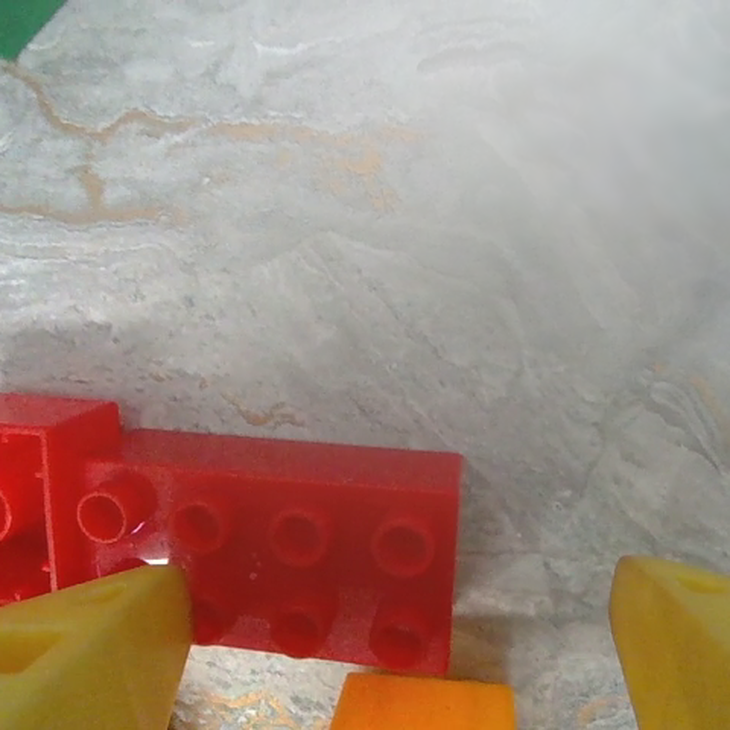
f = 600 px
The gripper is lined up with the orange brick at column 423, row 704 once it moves 0.2 inches to the right and 1.1 inches down.
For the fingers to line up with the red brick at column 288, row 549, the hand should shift 0.7 inches to the left.
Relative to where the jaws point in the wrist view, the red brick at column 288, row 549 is 0.2 inches up.
